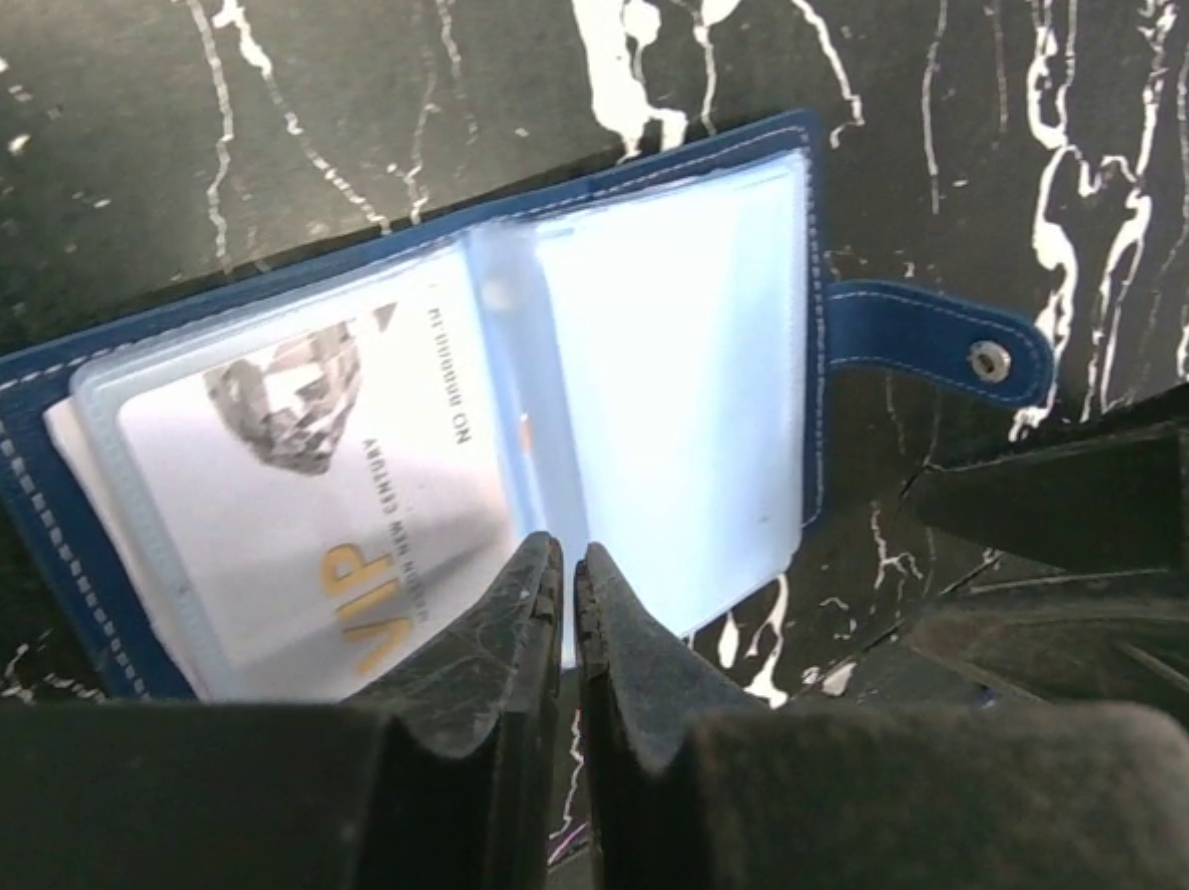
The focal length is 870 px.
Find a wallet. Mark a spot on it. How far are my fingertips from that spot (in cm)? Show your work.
Where the fingertips would meet: pixel (563, 552), depth ≈ 14.9 cm
Wallet: pixel (283, 452), depth ≈ 13.2 cm
Ahead = object depth - fingertip depth = 13.2 - 14.9 = -1.7 cm
Right of the fingertips ≈ -4.3 cm
Down from the fingertips ≈ -1.7 cm
Distance = √(ahead² + right² + down²) = √((-1.7)² + (-4.3)² + (-1.7)²) = 4.9 cm
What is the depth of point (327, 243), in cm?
13.6
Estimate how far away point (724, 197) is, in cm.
15.8
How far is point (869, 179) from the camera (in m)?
0.199
